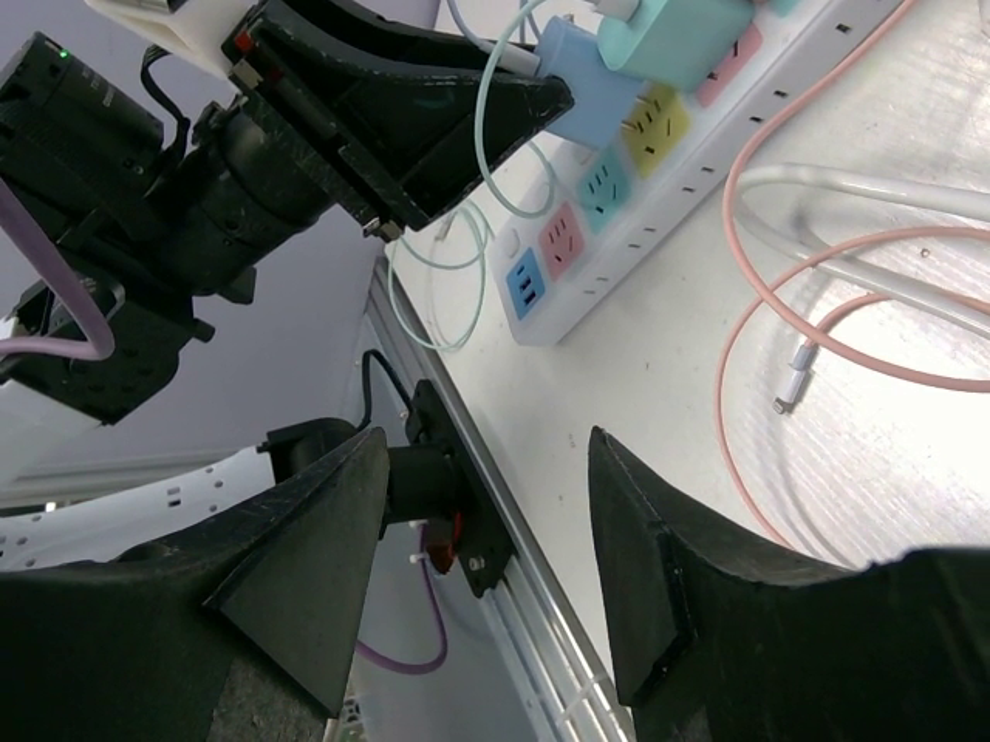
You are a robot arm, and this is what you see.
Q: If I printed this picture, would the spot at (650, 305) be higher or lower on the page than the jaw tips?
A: In the picture, the spot at (650, 305) appears higher than the jaw tips.
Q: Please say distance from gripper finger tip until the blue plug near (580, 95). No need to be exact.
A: The separation between the fingertips and the blue plug near (580, 95) measures 7 inches.
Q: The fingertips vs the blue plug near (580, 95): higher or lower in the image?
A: The fingertips are lower in the image.
